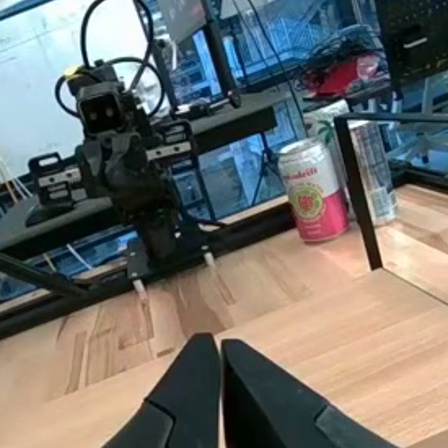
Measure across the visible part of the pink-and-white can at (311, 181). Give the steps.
Real span ≈ 12.8 cm
Opposite edges: (300, 142), (328, 239)
Span in the image = √((328 − 300)² + (239 − 142)²) = 101 px
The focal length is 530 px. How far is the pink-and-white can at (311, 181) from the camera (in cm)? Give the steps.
Depth = focal length × real span ÷ span in the image = 530 × 12.8 ÷ 101 = 67.2 cm
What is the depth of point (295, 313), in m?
0.434
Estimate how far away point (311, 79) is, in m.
2.963
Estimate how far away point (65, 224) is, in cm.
116.3
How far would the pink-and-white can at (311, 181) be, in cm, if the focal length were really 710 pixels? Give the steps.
Depth = focal length × real span ÷ span in the image = 710 × 12.8 ÷ 101 = 90.0 cm
